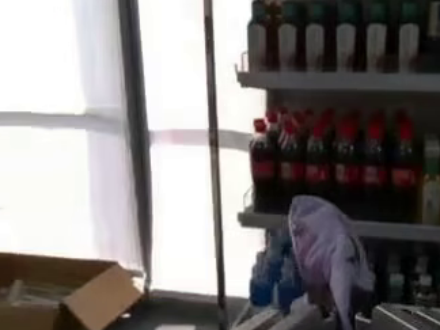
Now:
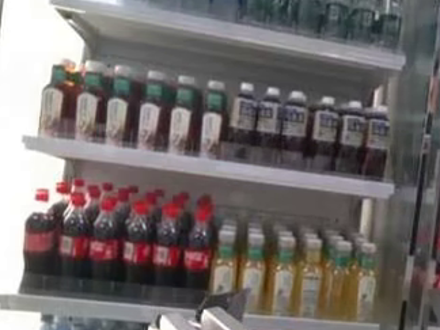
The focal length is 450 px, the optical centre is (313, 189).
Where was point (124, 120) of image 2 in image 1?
[322, 45]
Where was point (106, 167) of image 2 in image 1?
[303, 92]
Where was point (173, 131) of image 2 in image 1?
[369, 49]
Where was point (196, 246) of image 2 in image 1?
[402, 164]
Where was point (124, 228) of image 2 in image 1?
[333, 151]
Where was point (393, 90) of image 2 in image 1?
out of view
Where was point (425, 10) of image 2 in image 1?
out of view
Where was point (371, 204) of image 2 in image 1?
out of view
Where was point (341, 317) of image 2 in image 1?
out of view
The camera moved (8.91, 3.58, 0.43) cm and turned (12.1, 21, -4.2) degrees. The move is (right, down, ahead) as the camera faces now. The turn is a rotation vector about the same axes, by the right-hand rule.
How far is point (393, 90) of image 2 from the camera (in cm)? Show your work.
In image 1: out of view, so can't triangulate
Depth ≈ 125.7 cm
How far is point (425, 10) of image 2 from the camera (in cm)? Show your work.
In image 1: out of view, so can't triangulate
Depth ≈ 111.8 cm
